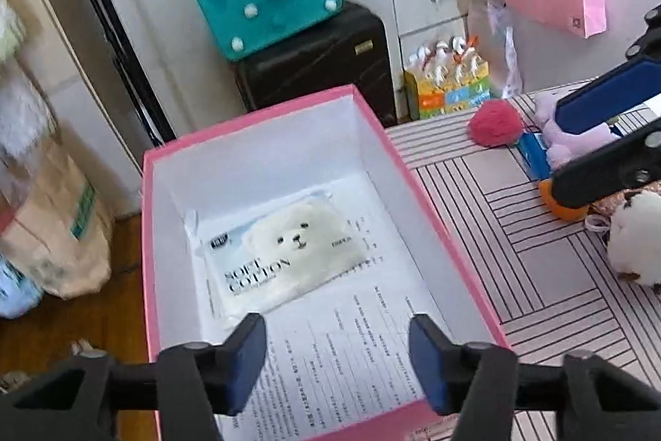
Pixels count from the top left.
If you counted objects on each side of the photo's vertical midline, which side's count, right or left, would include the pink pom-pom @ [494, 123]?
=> Right.
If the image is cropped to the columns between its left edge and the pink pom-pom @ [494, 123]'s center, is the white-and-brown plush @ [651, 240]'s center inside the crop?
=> No.
